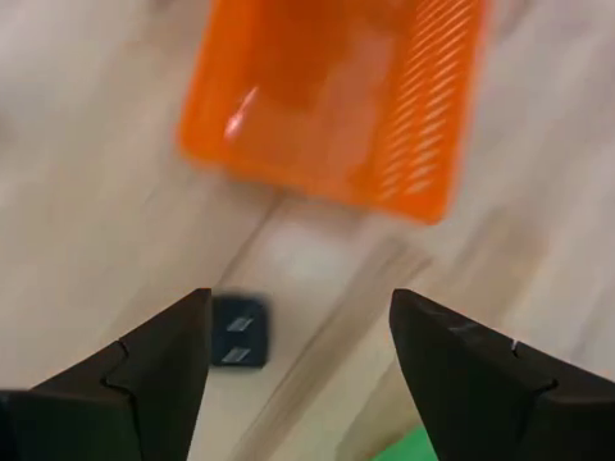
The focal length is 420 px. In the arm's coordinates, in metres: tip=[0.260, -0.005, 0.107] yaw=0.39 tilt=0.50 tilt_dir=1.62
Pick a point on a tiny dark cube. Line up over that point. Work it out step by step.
Tiny dark cube: pixel (238, 348)
Where the gripper would land: (252, 297)
Gap right in the image ≈ -0.007 m
Gap up in the image ≈ -0.024 m
Image right, in the arm's axes = (cos(yaw), sin(yaw)) = (cos(0.39), sin(0.39)) = (0.925, 0.380)
Image up, in the arm's axes = (-sin(yaw), cos(yaw)) = (-0.380, 0.925)
Move = gap right × image right + gap up × image up = -0.007 × (0.925, 0.380) + (-0.024) × (-0.380, 0.925) = (0.003, -0.025) m
Target = tip + move = (0.260, -0.005) + (0.003, -0.025) = (0.263, -0.030) m
Distance to move = √(0.003² + (-0.025)²) = 0.025 m
Lined up to begin with (within 0.02 m)? 0.025 ≥ 0.02, so no
